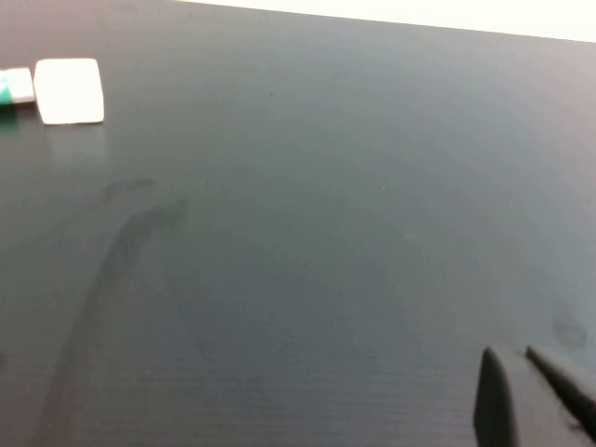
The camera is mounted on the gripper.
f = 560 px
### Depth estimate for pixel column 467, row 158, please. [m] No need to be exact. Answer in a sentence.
I'd say 0.31 meters.

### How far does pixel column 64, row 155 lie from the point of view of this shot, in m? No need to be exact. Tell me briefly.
Depth: 0.27 meters.

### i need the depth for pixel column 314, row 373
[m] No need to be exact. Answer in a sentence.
It's about 0.19 meters away.

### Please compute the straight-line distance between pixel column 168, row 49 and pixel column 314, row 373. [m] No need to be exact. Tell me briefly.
Looks like 0.25 meters.

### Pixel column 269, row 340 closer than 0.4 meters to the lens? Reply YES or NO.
YES.

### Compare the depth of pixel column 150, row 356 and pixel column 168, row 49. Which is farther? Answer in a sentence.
Pixel column 168, row 49 is deeper.

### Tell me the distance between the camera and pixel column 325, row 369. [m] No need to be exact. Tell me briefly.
Maybe 0.20 meters.

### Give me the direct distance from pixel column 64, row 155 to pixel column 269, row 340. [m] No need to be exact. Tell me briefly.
roughly 0.14 meters

